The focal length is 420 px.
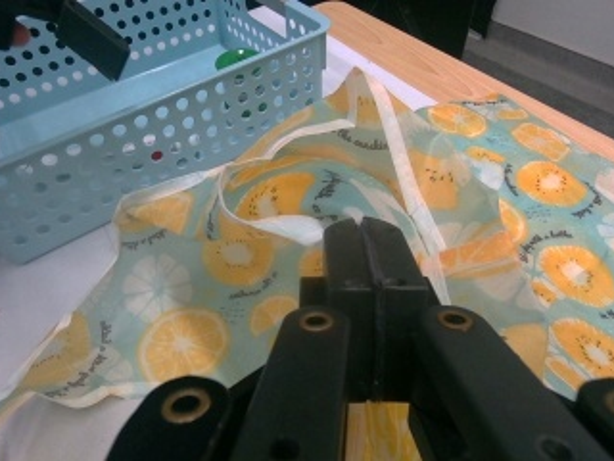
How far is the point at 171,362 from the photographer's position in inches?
9.17

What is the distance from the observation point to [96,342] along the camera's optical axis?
0.242 metres

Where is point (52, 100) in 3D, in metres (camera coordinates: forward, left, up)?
(0.422, 0.253, 0.129)

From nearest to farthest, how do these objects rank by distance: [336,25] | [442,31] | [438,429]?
[438,429]
[336,25]
[442,31]

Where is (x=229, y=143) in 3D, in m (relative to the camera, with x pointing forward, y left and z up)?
(0.328, 0.060, 0.068)

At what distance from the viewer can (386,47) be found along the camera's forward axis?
1.614 ft

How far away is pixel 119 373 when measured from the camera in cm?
23.4

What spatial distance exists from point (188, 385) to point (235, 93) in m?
0.270

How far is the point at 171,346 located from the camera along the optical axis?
0.781 ft

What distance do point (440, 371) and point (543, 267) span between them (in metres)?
0.232

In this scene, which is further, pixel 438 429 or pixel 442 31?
pixel 442 31

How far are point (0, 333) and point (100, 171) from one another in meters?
0.117

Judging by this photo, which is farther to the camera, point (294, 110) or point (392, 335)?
point (294, 110)

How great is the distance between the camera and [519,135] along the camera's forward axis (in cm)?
33.3

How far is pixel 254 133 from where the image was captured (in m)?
0.337

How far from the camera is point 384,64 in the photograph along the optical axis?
0.465 meters

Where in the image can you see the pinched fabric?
(396,206)

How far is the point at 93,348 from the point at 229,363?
0.270ft
